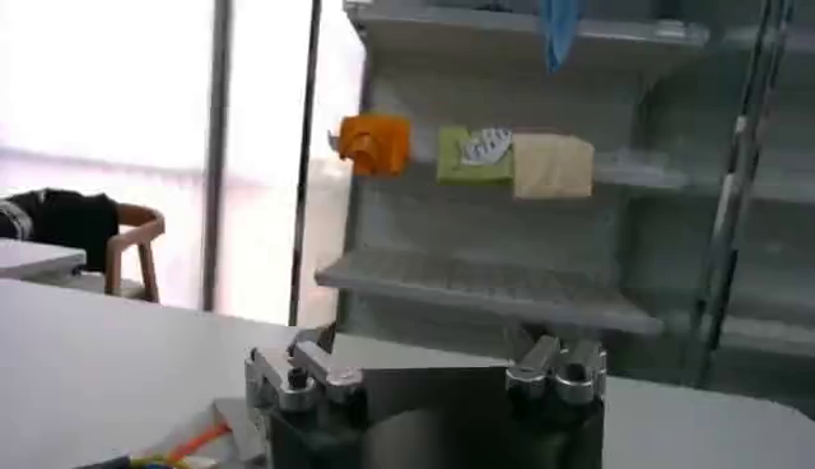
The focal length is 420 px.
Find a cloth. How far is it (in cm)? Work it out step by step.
Location: (553, 157)
Endpoints: (515, 166), (592, 166)
Size in pixels = 592 − 515 = 77 px
Physical size ≈ 18.8 cm
Distance = focal length × physical size / size in pixels = 420 × 18.8 / 77 = 102.5 cm
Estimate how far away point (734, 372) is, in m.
1.358
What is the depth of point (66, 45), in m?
1.878
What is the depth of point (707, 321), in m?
0.931
